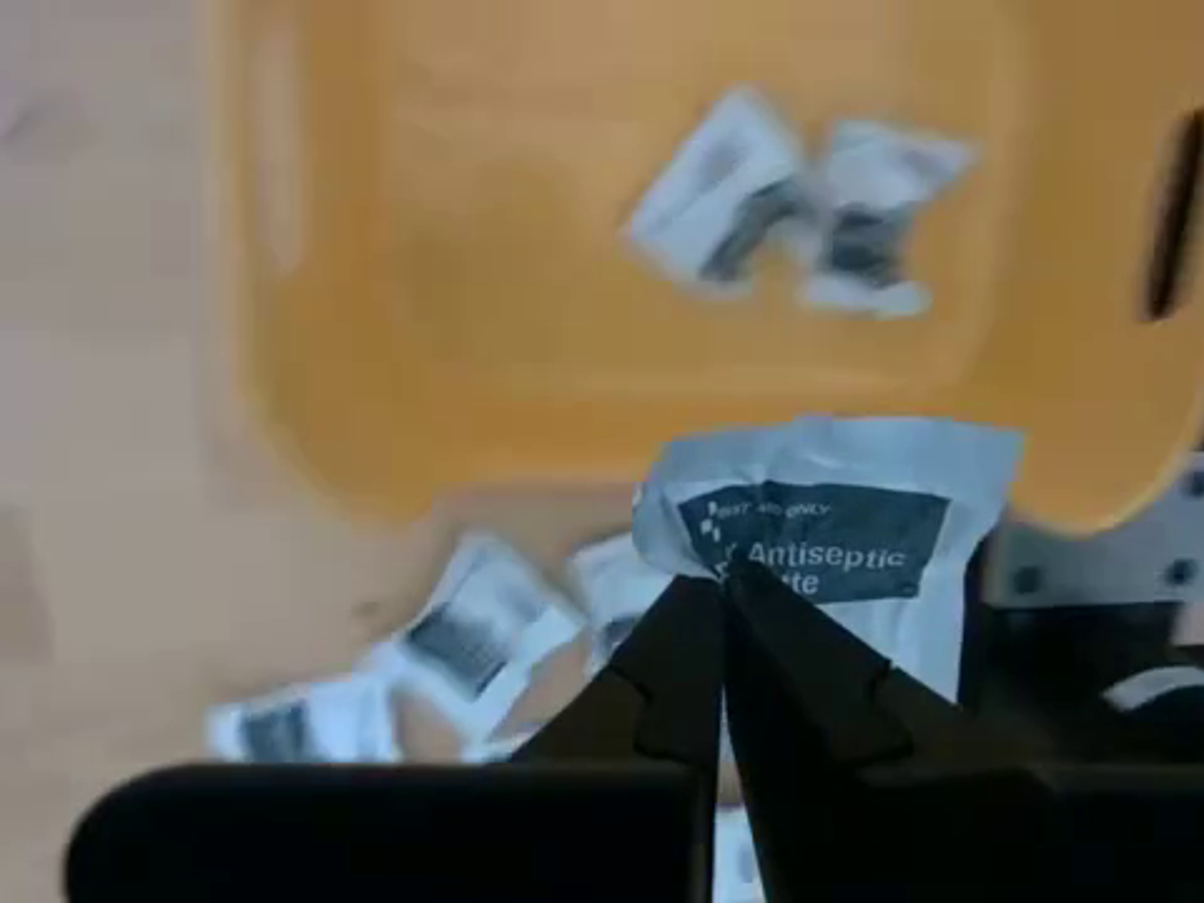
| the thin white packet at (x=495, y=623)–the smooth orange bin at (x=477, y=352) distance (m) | 0.086 |
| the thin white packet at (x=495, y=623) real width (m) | 0.055 |
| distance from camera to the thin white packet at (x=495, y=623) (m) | 0.257 |
